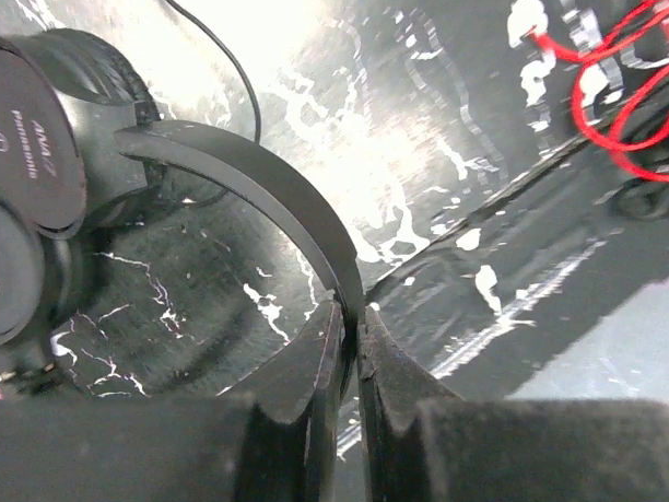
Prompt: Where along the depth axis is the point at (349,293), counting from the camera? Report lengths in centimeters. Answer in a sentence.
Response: The point at (349,293) has a depth from the camera of 13.4 centimeters.

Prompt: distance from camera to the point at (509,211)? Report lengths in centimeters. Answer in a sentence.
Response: The depth of the point at (509,211) is 29.3 centimeters.

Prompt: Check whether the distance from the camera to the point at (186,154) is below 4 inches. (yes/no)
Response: No

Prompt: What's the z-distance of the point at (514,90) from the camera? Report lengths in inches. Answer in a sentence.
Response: The estimated depth of the point at (514,90) from the camera is 10.8 inches.

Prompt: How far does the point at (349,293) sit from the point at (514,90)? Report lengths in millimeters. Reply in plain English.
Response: Straight-line distance, the point at (514,90) to the point at (349,293): 205 millimeters.

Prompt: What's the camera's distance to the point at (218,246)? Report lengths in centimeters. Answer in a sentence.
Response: From the lens, the point at (218,246) is about 25.3 centimeters away.

